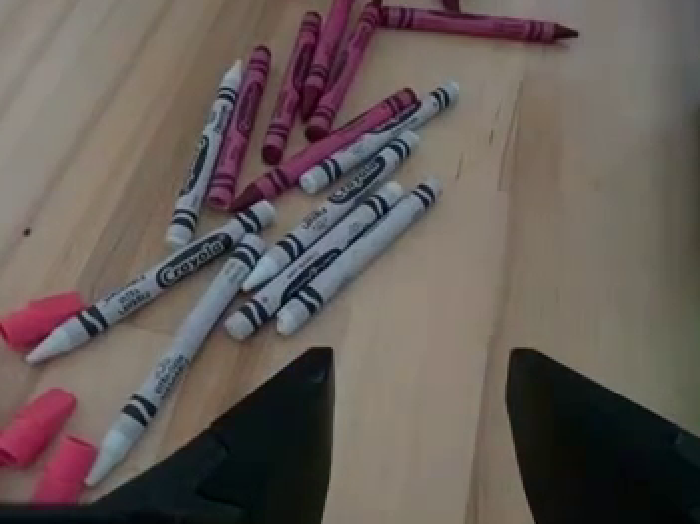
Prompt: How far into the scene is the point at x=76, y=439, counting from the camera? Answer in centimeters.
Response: It's about 18.7 centimeters away.

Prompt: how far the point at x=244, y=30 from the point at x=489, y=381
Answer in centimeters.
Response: Around 18.3 centimeters, point to point.

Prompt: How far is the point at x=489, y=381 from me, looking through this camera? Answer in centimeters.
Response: About 20.9 centimeters from the camera.

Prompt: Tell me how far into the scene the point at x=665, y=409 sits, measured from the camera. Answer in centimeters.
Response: Looks like 20.9 centimeters.

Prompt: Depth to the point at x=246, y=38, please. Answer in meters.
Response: 0.281 meters or so.

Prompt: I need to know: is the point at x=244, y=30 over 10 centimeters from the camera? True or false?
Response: True

